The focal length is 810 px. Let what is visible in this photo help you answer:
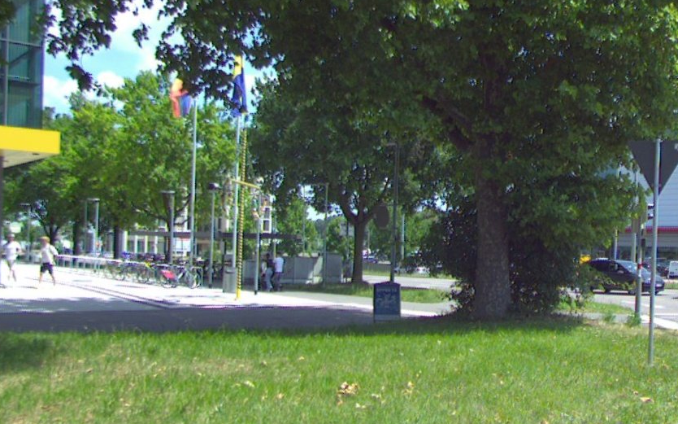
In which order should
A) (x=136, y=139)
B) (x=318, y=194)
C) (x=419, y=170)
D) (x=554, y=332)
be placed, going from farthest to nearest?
(x=136, y=139) > (x=318, y=194) > (x=419, y=170) > (x=554, y=332)

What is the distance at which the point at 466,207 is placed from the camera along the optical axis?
17.8 m

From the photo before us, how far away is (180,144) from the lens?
185 ft

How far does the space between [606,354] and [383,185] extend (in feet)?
89.9

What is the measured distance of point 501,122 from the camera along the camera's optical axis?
15607 millimetres

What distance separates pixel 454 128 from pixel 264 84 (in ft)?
13.7

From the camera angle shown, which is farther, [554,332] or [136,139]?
[136,139]

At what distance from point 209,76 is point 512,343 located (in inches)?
251

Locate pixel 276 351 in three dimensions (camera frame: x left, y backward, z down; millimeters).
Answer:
(748, -10026, 1656)

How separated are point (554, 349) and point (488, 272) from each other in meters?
5.64

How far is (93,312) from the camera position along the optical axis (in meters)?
21.5

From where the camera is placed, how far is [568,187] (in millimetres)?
15166

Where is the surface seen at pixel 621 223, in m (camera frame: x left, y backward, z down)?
(-5.60, -15.54, 0.20)

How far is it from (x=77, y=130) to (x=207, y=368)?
64.1 m

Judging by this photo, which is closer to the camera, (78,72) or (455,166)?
(78,72)

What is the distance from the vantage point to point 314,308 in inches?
977

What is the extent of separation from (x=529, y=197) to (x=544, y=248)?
2010mm

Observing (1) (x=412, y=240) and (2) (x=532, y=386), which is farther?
(1) (x=412, y=240)

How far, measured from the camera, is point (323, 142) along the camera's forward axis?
14.5 meters

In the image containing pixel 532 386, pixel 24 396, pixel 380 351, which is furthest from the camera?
pixel 380 351

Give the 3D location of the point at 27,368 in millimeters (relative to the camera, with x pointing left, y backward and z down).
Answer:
(3128, -8397, 1527)

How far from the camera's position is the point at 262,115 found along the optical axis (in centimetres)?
3619

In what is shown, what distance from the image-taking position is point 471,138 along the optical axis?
17796 millimetres
